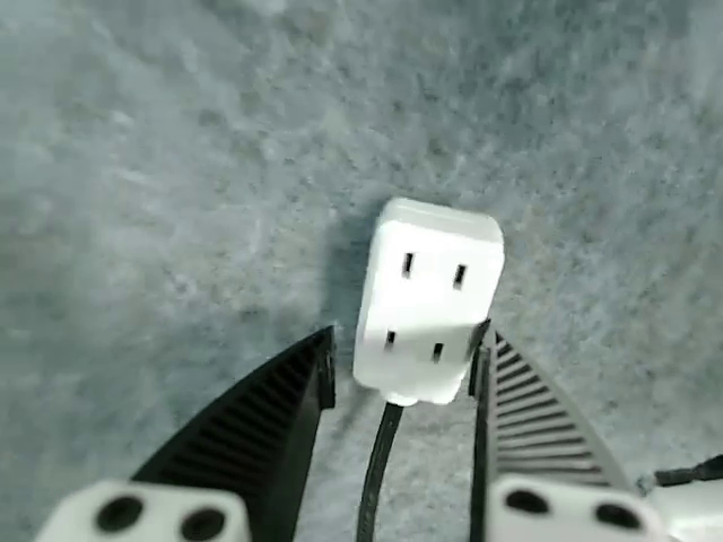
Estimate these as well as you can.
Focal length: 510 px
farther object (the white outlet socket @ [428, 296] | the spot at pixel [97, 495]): The white outlet socket @ [428, 296].
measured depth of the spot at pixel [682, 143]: 0.13 m.
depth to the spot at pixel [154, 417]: 0.16 m.
